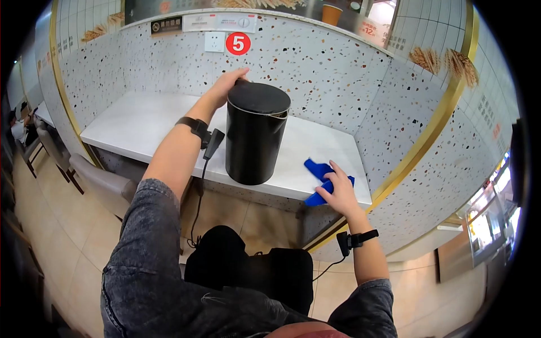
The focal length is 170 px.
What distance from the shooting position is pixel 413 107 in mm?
331

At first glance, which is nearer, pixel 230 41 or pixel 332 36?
pixel 332 36

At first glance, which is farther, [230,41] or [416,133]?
[230,41]

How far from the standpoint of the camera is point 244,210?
1.308 metres

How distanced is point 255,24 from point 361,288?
844mm

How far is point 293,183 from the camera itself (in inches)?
18.99

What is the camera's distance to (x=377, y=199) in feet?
1.506

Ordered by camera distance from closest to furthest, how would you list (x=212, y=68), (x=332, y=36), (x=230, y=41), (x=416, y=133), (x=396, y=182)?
(x=416, y=133) → (x=396, y=182) → (x=332, y=36) → (x=230, y=41) → (x=212, y=68)

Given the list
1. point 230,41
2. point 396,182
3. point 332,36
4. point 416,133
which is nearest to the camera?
point 416,133

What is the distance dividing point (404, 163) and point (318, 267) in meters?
0.984

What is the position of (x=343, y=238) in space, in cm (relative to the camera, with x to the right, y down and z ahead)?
(22.7, 19.9, 40.7)

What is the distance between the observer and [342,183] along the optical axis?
0.442 metres

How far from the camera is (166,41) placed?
55.0 centimetres

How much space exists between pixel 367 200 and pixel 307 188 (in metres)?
0.215

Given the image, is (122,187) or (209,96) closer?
(209,96)

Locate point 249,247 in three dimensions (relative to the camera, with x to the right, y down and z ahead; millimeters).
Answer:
(-74, 551, 1085)

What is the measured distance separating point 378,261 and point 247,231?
97.7 centimetres

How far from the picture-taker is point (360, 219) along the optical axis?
1.250 ft

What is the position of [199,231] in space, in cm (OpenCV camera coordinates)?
(-41.6, 44.9, 106.7)

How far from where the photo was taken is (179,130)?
0.305 metres

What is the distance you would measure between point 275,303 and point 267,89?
54.8cm

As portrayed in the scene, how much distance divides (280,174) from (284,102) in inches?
9.12

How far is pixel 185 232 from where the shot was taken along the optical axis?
1.061 m
